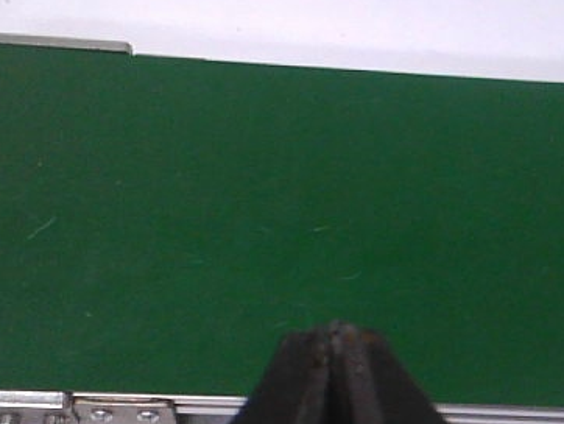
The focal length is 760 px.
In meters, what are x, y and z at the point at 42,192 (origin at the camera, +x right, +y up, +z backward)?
(-0.092, 0.008, -0.303)

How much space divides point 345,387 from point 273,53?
34.7 cm

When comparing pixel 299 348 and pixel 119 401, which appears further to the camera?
pixel 119 401

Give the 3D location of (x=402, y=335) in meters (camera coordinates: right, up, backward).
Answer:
(0.045, -0.046, -0.280)

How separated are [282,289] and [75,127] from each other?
0.110 m

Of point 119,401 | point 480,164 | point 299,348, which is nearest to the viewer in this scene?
point 299,348

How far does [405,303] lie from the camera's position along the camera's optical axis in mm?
286

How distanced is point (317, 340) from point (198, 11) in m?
0.359

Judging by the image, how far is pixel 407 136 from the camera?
32.3 cm

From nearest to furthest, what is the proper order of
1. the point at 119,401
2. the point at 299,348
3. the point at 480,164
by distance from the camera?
1. the point at 299,348
2. the point at 119,401
3. the point at 480,164

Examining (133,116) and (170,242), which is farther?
(133,116)

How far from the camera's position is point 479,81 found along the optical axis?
339 millimetres

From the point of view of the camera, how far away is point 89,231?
0.969 ft

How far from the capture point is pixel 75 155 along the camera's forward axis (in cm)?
31.2

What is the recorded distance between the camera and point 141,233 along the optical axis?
11.66 inches

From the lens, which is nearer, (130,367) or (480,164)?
(130,367)

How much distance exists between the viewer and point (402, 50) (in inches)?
17.11

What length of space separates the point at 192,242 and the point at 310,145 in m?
0.065

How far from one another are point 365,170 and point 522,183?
0.066 metres

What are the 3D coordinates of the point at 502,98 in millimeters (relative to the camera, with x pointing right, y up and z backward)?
(98, 50, -335)

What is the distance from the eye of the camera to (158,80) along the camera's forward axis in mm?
331

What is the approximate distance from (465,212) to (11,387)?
0.590 feet

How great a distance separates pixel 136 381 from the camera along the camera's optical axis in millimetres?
268
